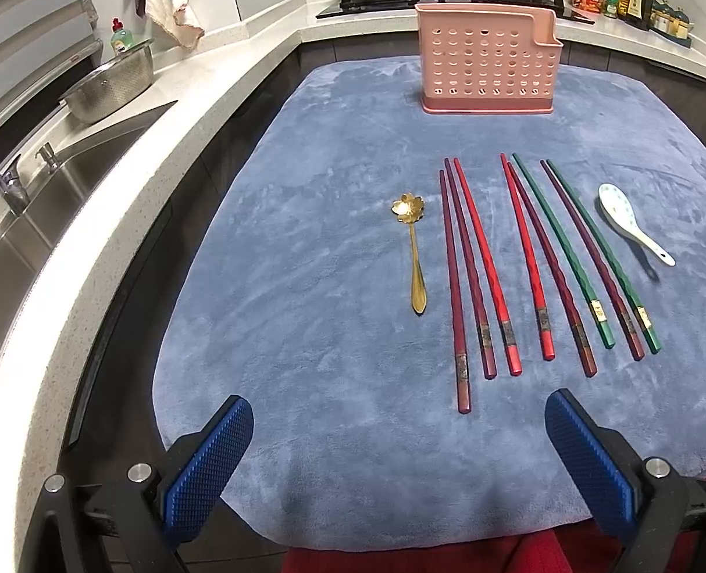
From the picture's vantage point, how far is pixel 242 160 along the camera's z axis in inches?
22.13

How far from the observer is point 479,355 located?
23.1cm

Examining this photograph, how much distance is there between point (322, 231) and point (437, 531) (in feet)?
0.852

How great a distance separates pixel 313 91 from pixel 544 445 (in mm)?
576

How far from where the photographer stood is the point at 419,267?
282mm

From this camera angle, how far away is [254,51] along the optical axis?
2.007 feet

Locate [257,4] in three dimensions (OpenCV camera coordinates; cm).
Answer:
(-29.7, -78.3, 74.5)

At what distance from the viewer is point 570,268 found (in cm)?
25.6

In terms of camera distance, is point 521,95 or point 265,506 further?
point 521,95

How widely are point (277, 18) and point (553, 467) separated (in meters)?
1.209

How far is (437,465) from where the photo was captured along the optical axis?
19.5 cm

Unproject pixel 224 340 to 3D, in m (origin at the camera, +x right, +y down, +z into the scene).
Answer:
(-0.106, 0.043, 0.279)

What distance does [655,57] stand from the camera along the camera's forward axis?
532 millimetres

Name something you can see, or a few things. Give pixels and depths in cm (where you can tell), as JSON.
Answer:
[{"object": "pink perforated utensil holder", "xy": [489, 64], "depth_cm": 35.5}, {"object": "colander", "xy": [113, 86]}, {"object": "blue mat", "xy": [308, 273], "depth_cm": 30.0}, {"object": "gold spoon", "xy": [413, 255], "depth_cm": 29.0}, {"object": "white ceramic spoon", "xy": [631, 231], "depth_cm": 24.8}, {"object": "steel sink", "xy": [17, 237]}]

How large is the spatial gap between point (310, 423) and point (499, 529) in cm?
14.0

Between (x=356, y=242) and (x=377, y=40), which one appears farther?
(x=377, y=40)

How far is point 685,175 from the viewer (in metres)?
0.294

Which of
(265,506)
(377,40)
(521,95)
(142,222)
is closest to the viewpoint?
(265,506)
